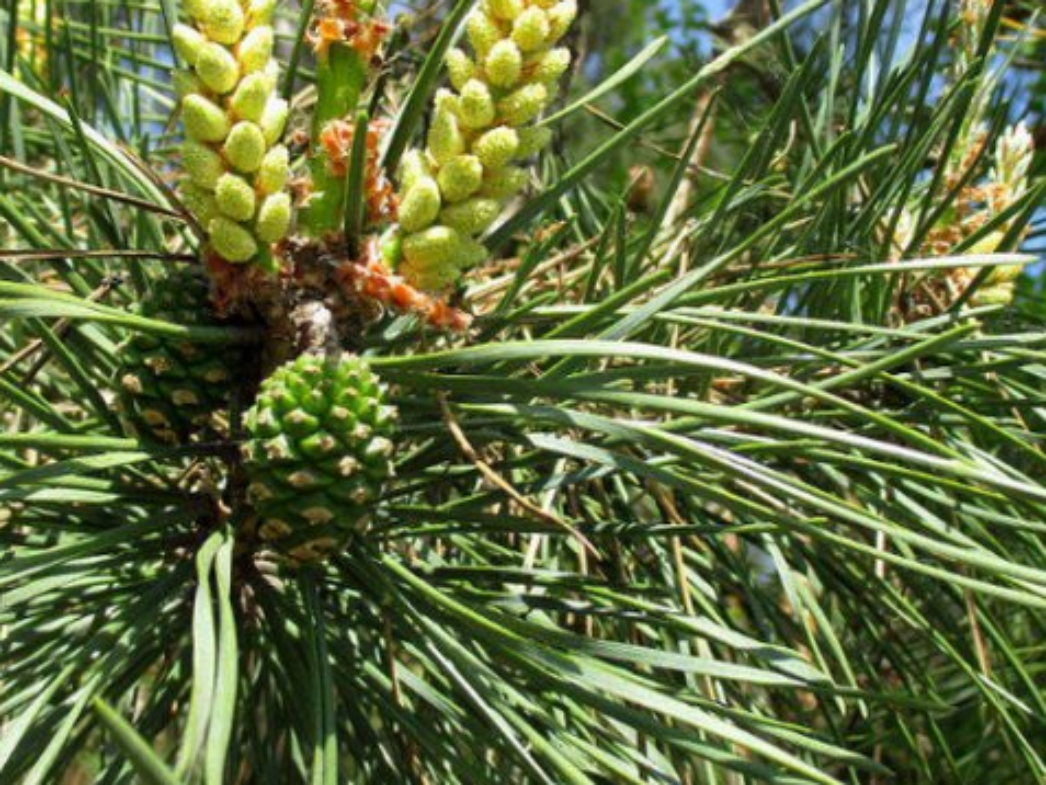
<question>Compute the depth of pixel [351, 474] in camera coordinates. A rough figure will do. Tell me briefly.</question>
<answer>Estimated at 25 centimetres.</answer>
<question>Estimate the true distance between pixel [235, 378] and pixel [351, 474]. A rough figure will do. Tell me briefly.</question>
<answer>Roughly 3 centimetres.</answer>
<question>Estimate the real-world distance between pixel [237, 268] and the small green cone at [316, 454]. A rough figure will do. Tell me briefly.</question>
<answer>Around 3 centimetres, point to point.</answer>
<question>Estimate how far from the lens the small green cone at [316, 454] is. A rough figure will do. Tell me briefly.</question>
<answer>It's about 24 centimetres away.</answer>
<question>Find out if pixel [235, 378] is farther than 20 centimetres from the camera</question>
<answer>yes</answer>
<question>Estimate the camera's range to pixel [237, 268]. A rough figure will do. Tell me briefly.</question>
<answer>Maybe 26 centimetres.</answer>
